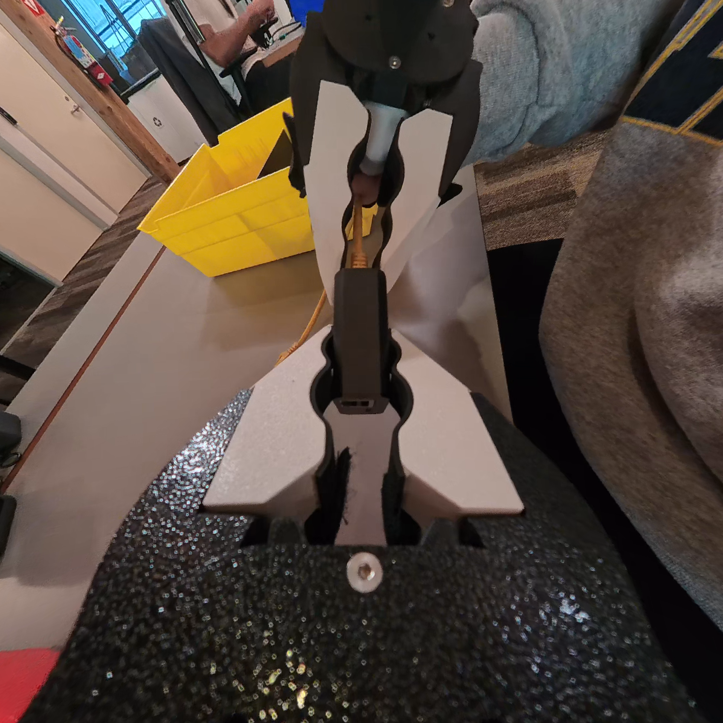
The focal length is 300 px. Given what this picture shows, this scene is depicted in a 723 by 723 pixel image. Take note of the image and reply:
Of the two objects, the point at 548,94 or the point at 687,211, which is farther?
the point at 548,94

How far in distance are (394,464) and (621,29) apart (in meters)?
0.352

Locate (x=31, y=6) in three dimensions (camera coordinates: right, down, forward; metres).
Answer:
(-2.397, -2.572, 2.201)

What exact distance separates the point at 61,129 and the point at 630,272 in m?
5.460

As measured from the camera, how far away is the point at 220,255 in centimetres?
40.7

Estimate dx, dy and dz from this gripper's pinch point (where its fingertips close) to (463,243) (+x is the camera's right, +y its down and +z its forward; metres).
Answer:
(0.098, -0.099, 0.142)

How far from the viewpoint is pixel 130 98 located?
3424mm

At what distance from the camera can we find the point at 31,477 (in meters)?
0.375

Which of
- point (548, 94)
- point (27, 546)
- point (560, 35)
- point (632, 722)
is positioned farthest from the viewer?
point (27, 546)

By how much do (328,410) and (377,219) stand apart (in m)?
0.245

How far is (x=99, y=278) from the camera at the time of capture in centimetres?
284.1

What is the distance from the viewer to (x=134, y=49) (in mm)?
3515

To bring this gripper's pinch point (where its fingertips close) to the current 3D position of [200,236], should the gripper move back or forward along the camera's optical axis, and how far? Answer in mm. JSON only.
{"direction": "forward", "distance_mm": 227}

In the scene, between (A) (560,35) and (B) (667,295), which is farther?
(A) (560,35)

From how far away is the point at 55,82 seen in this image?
346.4 centimetres

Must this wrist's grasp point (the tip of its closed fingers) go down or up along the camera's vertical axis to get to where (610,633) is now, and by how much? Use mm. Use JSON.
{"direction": "down", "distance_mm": 57}

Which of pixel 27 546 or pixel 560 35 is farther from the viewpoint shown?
pixel 27 546

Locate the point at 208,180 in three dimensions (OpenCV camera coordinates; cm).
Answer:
(-23.9, -28.2, 47.5)

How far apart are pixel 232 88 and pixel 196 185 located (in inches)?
73.53

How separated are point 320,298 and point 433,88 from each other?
0.191m

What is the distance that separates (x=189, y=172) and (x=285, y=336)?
0.325m

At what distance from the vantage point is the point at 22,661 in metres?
0.206

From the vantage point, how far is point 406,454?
0.244ft

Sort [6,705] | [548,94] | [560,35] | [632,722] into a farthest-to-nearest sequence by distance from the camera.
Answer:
[548,94] > [560,35] > [6,705] > [632,722]

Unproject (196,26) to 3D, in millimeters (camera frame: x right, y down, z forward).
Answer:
(-718, -1456, 1320)

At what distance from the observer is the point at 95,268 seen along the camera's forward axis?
120.28 inches

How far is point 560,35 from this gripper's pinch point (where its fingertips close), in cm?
26.7
